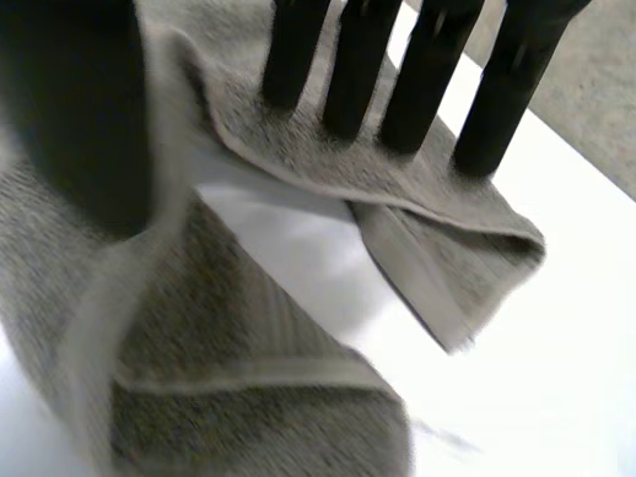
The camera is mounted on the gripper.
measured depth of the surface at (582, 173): 21.8 inches
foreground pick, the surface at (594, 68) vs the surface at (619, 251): the surface at (619, 251)
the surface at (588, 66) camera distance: 22.2 inches
